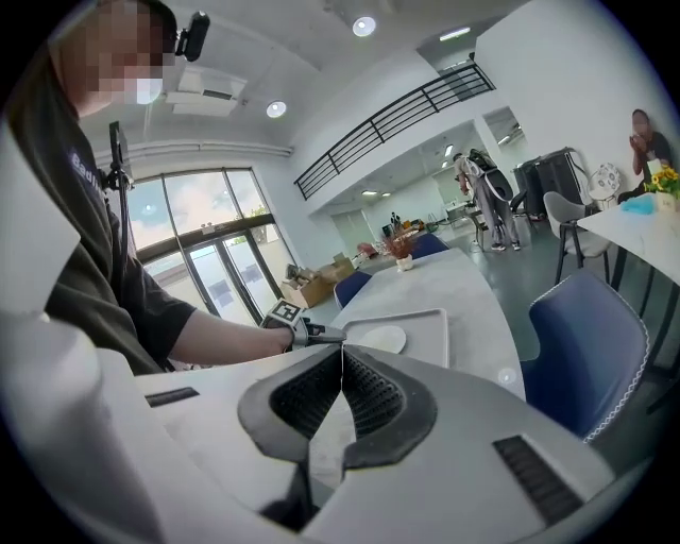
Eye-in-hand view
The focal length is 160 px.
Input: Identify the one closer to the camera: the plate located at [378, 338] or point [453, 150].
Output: the plate located at [378, 338]
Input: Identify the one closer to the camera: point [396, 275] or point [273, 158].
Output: point [396, 275]
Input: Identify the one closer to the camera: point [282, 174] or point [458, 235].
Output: point [458, 235]
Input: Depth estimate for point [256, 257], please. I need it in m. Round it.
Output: 3.7 m
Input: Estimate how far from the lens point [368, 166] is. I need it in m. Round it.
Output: 3.6 m
